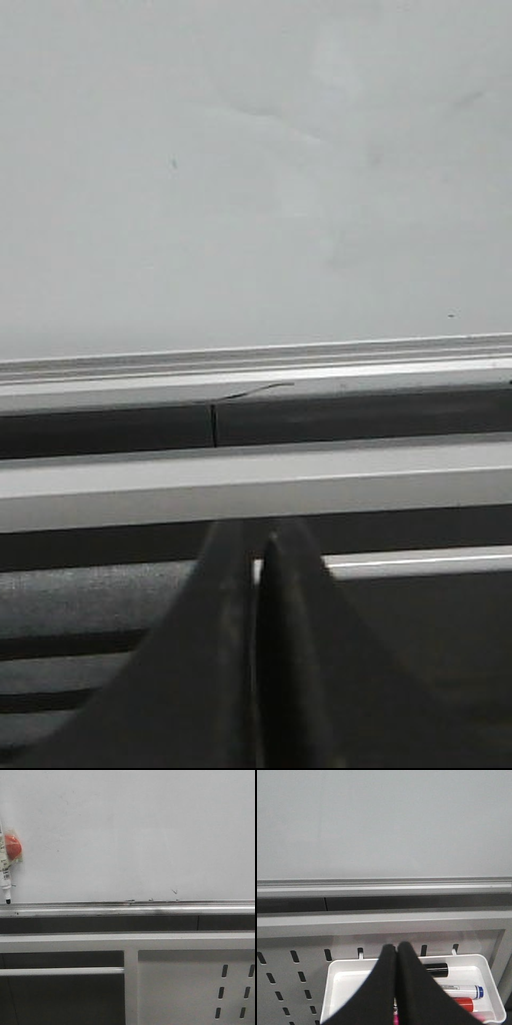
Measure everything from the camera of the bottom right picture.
From the lens, the spot at pixel [463, 906] is about 0.288 m away.
The difference in camera distance, the black-capped marker at [438, 970] minus the board at [387, 823], is 0.110 m.
The blue-capped marker at [461, 990] is at a depth of 0.310 m.
A string stretched from the white bin at [487, 971] to the spot at pixel [463, 906] would measure 0.094 m.
Looking through the camera, the white bin at [487, 971] is about 0.315 m away.
The spot at pixel [434, 867] sits 0.245 m from the camera.
Comparing how far the spot at pixel [313, 945] and the spot at pixel [489, 837] are from the camera, the nearer is the spot at pixel [489, 837].
Given the spot at pixel [271, 1005] and the spot at pixel [484, 808], the farther one from the lens is the spot at pixel [271, 1005].
